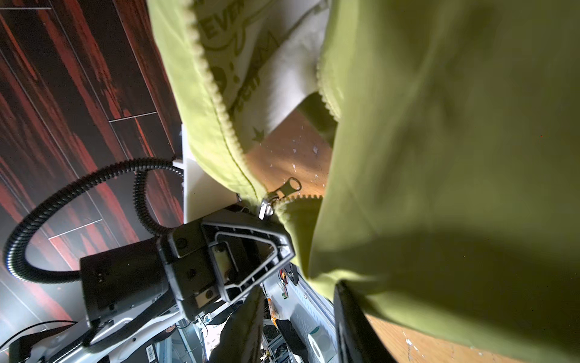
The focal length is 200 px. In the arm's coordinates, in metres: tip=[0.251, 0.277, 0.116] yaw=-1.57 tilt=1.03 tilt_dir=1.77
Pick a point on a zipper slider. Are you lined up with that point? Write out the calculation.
Zipper slider: at (269, 210)
Spot straight below the gripper: (312, 282)
Offset right in the image ≈ -0.051 m
Offset up in the image ≈ 0.002 m
Image right, in the arm's axes = (cos(yaw), sin(yaw)) = (cos(-1.57), sin(-1.57)) = (0.001, -1.000)
Image up, in the arm's axes = (-sin(yaw), cos(yaw)) = (1.000, 0.001)
Move = offset right × image right + offset up × image up = -0.051 × (0.001, -1.000) + 0.002 × (1.000, 0.001) = (0.002, 0.051) m
Goal = tip + move = (0.251, 0.277) + (0.002, 0.051) = (0.253, 0.328) m
Distance to move = √(0.002² + 0.051²) = 0.051 m
Lined up (within 0.02 m)? 0.051 ≥ 0.02, so no
